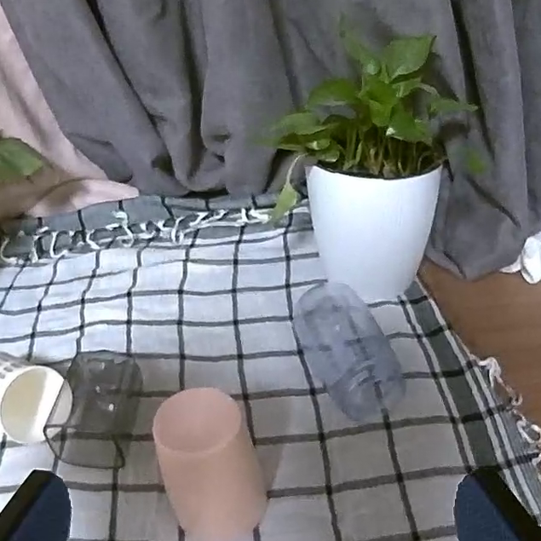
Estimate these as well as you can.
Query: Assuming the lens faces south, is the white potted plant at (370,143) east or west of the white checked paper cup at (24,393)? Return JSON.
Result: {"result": "west"}
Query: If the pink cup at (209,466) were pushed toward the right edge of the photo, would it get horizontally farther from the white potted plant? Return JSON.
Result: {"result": "no"}
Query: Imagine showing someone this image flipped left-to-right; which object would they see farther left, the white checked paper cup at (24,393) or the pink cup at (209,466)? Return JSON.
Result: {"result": "the pink cup"}
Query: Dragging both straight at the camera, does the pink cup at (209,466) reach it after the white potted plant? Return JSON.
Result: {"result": "no"}
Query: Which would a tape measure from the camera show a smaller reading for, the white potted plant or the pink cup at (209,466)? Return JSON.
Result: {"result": "the pink cup"}
